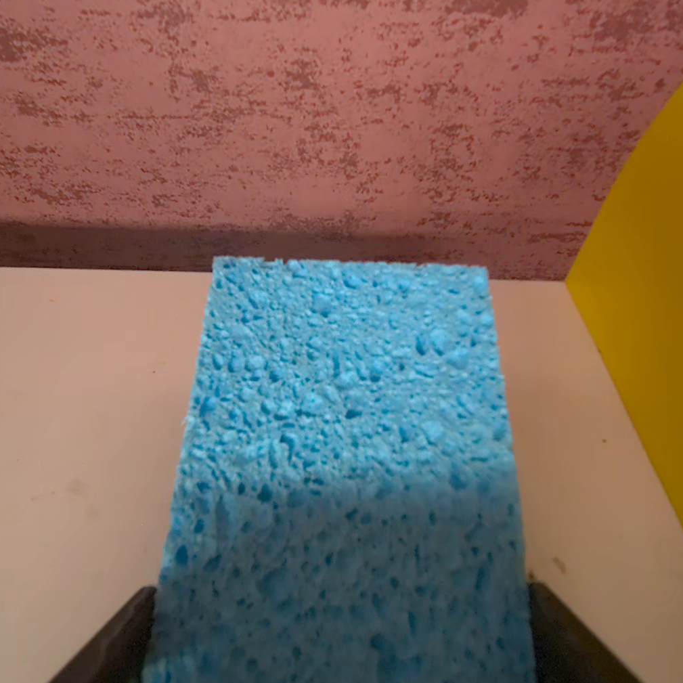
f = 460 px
- Can you confirm the jaws are lined up with the shelved blue sponge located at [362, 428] to within 2 centimeters? Answer yes or no.
- no
- Advance the TCP 4 centimeters along its approach direction: would it remain short of the shelved blue sponge? Answer yes or no.
- no
